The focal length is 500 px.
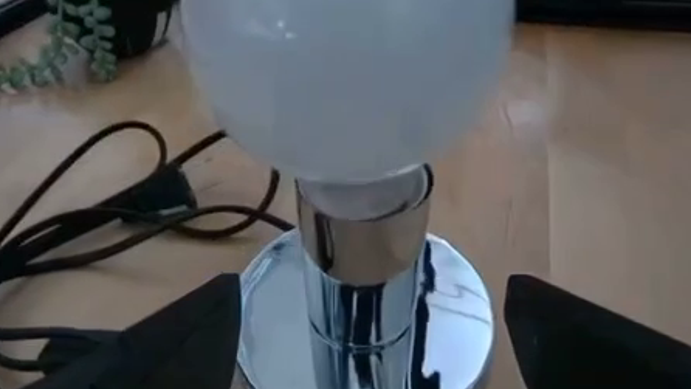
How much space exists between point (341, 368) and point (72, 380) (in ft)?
0.410

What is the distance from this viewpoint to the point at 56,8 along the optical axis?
36.4 centimetres

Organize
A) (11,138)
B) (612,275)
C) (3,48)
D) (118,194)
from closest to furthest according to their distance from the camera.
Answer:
(612,275), (118,194), (11,138), (3,48)

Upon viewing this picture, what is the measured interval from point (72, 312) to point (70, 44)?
245 mm

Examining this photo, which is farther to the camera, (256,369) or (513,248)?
(513,248)

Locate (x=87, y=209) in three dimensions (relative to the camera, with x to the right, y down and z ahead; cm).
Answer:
(-13.1, 0.8, 24.7)

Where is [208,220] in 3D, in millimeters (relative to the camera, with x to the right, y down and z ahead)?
(-72, 14, 258)

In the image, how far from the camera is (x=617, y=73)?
365 mm

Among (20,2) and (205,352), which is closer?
(205,352)

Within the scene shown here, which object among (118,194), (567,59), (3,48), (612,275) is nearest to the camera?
(612,275)

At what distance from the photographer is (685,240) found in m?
0.236

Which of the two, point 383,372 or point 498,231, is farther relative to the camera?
point 498,231

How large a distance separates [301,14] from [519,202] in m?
0.208

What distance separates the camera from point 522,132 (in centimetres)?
31.1

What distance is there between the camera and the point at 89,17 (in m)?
0.354

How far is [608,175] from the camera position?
0.906ft

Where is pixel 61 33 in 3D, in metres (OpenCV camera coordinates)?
(-0.212, -0.120, 0.366)

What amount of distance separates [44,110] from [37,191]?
114mm

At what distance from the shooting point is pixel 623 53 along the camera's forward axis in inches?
15.28

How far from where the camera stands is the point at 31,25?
47.4 cm

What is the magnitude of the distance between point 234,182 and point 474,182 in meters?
0.133

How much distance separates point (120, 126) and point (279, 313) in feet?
0.631

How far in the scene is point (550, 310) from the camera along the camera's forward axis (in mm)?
87
